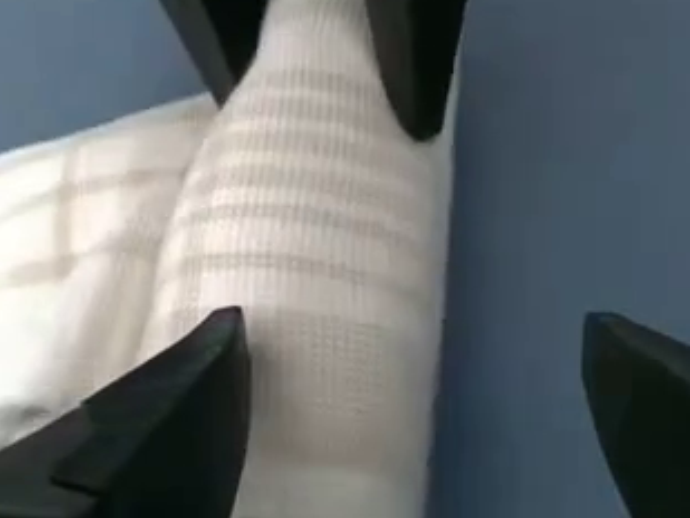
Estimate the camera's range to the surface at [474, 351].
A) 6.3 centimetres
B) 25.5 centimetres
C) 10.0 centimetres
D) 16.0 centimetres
D) 16.0 centimetres
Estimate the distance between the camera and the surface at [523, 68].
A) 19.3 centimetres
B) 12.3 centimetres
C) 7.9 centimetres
A) 19.3 centimetres
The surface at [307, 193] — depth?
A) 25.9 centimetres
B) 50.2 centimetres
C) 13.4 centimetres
C) 13.4 centimetres
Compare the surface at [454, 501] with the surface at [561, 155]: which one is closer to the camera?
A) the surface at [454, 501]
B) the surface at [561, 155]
A) the surface at [454, 501]
